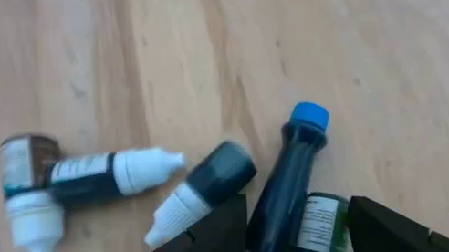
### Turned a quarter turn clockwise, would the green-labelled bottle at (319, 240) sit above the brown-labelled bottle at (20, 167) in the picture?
no

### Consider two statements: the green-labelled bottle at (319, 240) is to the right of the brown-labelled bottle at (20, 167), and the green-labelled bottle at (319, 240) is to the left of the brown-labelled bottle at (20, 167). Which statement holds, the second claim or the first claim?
the first claim

